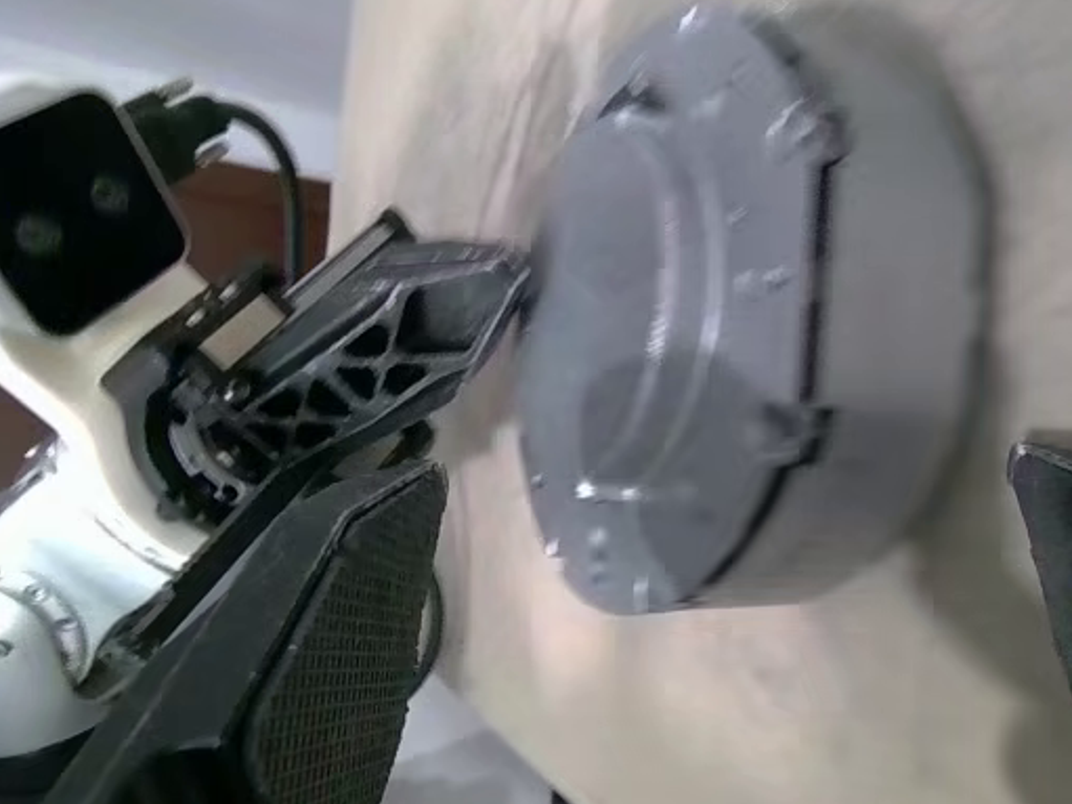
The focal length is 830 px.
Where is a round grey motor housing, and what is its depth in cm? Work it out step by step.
Pixel: (752, 345)
Edge pixels: (728, 604), (776, 20)
Size in the image = √((776 − 728)² + (604 − 20)²) = 586 px
Real size ≈ 7.3 cm
Distance from the camera = focal length × real size ÷ size in the image = 830 × 7.3 ÷ 586 = 10.3 cm
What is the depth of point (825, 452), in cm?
9.3
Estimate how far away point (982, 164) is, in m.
0.105
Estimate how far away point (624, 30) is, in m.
0.199
